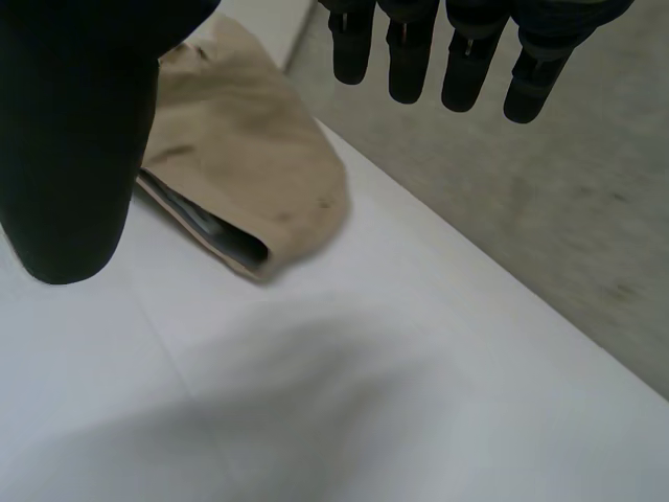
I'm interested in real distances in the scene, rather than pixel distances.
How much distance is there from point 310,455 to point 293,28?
2.954ft

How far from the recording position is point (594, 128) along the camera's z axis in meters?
0.545

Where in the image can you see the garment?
(246,157)

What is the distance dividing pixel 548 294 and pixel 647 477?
0.298 metres

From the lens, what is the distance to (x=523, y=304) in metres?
0.521

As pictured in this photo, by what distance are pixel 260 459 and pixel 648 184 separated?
565mm

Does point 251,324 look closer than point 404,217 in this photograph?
Yes

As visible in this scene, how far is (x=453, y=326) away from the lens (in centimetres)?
36.5

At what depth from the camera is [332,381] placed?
23.7 cm

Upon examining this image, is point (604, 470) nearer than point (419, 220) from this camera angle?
Yes

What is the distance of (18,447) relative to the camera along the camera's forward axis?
147 millimetres

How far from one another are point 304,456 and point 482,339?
0.239 meters

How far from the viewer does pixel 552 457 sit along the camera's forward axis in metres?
0.276

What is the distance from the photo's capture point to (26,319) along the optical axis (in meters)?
0.191

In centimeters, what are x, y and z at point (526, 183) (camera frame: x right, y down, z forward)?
(28.7, -9.4, 60.3)

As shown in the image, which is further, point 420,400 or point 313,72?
point 313,72

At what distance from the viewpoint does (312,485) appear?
17.9 centimetres

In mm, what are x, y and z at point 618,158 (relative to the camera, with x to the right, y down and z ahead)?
(372, -115, 527)
